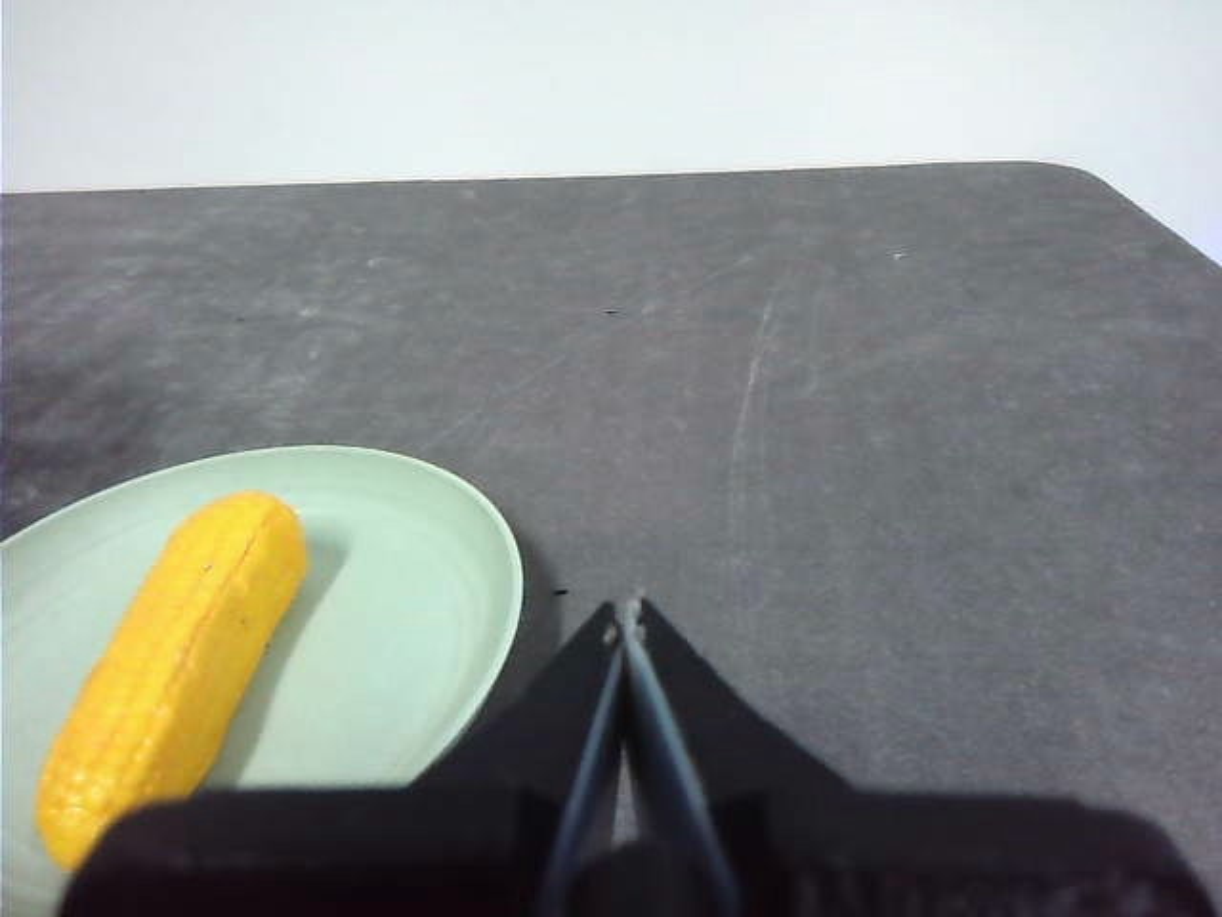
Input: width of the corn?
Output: 1.5 inches.
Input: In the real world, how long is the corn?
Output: 4.9 inches.
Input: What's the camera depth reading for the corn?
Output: 8.7 inches.
